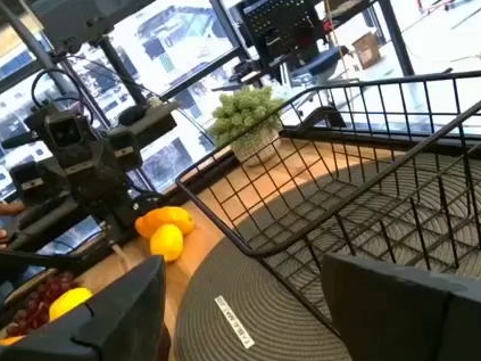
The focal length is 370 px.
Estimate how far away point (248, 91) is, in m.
0.680
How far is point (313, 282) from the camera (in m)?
0.367
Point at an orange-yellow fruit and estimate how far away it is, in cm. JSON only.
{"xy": [167, 239], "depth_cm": 56.4}
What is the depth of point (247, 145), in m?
0.684
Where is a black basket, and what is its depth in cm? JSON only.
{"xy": [367, 186], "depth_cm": 24.0}
